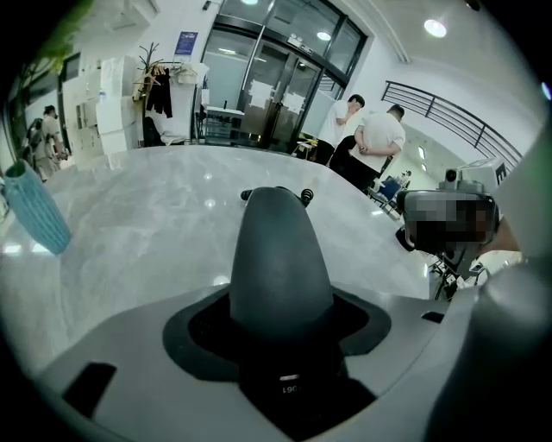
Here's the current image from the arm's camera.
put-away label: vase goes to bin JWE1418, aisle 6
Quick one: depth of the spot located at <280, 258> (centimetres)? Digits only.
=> 8.3
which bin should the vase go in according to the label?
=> bin JWE1418
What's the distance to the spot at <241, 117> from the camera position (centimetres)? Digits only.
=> 202.0
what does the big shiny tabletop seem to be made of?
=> it looks like polished marble or some similar stone.
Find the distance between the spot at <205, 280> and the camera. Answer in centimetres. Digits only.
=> 11.9
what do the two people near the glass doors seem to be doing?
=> standing together, maybe chatting
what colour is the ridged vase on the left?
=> the vase is teal blue.
